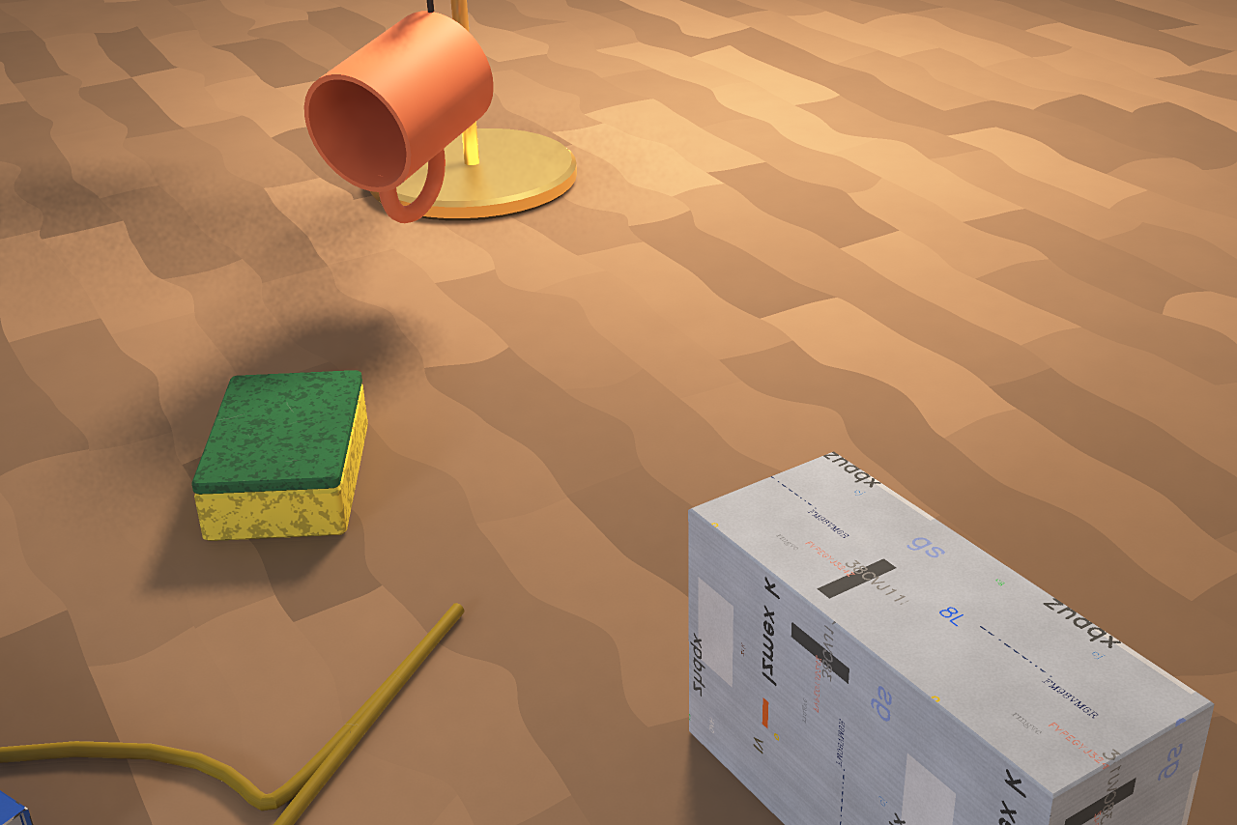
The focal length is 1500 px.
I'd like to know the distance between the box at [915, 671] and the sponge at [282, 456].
13.7 inches

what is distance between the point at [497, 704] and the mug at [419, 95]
14.0 inches

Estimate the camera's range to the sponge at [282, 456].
26.8 inches

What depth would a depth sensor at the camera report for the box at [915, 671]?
17.1 inches

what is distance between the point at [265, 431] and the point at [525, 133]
17.9 inches

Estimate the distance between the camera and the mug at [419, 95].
31.1 inches

